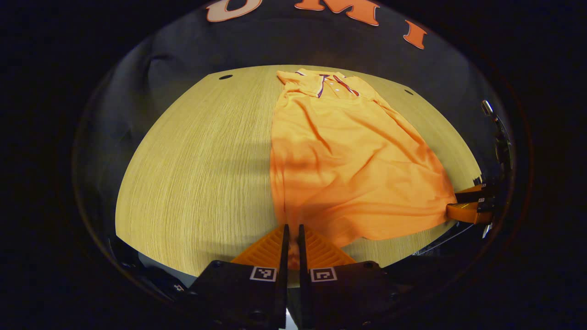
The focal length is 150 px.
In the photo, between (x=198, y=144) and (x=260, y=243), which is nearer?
(x=260, y=243)

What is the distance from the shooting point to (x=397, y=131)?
24.2cm

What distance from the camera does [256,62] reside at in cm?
50.5

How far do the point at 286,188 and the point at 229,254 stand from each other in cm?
11.0

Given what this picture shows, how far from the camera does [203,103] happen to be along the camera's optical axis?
29.8 cm

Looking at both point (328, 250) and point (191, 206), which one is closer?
point (328, 250)

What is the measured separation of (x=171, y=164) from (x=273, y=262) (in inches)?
9.13

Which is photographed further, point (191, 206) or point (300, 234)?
point (191, 206)

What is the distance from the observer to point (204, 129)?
23.5cm

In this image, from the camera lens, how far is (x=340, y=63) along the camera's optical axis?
0.51 m

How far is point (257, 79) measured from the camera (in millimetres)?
393

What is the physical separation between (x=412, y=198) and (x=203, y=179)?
0.979 feet

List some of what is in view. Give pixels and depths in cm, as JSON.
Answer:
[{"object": "wooden table", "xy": [192, 174], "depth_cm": 17.7}, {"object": "orange polo shirt", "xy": [348, 160], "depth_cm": 19.3}]

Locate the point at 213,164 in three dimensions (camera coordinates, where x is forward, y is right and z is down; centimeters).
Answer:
(18.9, -11.3, -0.7)

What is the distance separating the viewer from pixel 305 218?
0.15 m

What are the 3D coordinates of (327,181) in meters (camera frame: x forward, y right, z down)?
(0.175, 0.042, 0.018)

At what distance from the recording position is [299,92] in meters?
0.30

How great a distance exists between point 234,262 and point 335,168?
0.16 m
